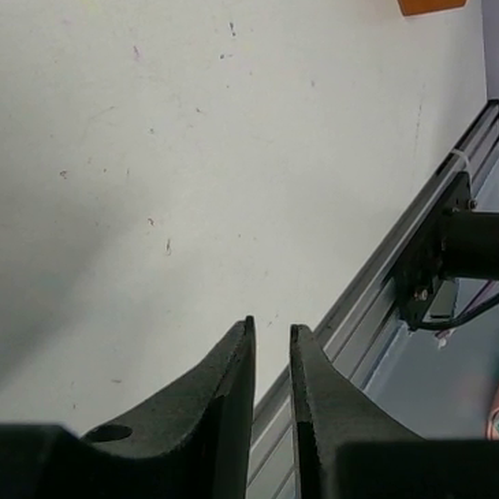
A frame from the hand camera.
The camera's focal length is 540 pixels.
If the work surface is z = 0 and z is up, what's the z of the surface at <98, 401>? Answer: About 0.0 centimetres
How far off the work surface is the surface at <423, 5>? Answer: About 1.8 centimetres
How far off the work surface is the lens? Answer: About 16.7 centimetres
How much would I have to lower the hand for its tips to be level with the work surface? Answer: About 8.3 centimetres
